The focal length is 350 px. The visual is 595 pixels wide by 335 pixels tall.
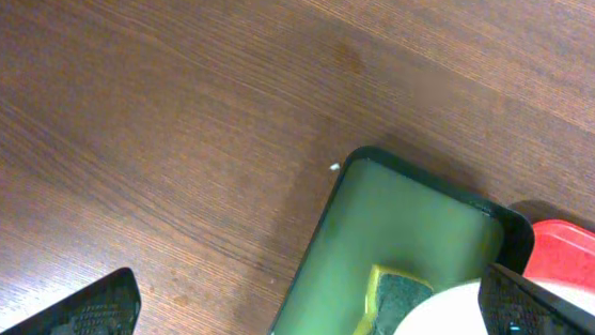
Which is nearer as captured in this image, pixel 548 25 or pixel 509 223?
pixel 509 223

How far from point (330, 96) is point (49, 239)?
31.2 cm

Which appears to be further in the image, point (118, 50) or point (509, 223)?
point (118, 50)

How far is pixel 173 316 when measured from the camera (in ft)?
1.124

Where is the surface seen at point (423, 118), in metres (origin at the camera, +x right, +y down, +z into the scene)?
(0.132, -0.051, 0.356)

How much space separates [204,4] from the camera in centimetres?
36.7

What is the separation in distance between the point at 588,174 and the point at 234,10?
413 mm

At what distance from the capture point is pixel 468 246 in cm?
34.2

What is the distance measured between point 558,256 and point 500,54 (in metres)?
0.219

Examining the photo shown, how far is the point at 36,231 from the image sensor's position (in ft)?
1.146

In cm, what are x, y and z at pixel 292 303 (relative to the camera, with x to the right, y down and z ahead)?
(-0.5, 13.2, 34.0)

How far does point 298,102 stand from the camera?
358mm

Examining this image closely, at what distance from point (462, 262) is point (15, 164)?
45.7 cm

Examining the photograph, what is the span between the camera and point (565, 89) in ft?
1.172

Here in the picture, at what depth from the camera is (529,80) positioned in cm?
35.8

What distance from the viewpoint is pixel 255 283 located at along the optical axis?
34.4 cm

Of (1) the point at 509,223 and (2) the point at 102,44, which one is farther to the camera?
(2) the point at 102,44
